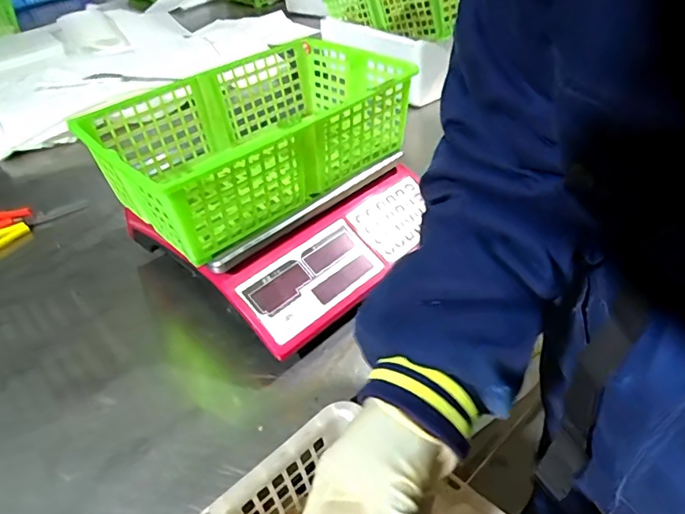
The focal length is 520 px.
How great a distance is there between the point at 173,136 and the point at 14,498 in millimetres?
409

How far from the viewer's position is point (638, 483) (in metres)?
0.33

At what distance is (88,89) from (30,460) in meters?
0.73

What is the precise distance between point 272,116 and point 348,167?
175 mm

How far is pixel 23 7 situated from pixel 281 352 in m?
1.55

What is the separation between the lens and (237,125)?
0.68m

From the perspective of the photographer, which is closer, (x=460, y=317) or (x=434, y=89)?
(x=460, y=317)

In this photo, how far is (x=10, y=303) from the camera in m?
0.64

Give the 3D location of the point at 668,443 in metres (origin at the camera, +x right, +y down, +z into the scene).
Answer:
(0.192, 0.110, 0.306)

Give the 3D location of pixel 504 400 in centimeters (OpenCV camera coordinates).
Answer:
(9.6, 8.6, 30.9)

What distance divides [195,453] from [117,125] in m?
0.36

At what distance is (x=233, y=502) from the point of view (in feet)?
1.33

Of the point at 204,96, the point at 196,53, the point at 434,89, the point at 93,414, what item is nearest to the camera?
the point at 93,414

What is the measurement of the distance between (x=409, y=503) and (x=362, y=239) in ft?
1.18

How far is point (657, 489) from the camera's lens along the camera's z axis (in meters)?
0.32

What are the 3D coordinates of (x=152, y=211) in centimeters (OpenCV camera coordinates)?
(-19.0, -4.5, 51.8)

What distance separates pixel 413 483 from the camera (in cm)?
28.8

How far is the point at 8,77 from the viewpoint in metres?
1.07

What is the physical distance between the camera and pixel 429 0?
0.85 m

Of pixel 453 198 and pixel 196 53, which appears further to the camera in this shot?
pixel 196 53

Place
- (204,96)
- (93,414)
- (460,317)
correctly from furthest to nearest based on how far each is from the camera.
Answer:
(204,96), (93,414), (460,317)

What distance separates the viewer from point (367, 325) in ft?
1.10

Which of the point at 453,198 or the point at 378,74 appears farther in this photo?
the point at 378,74
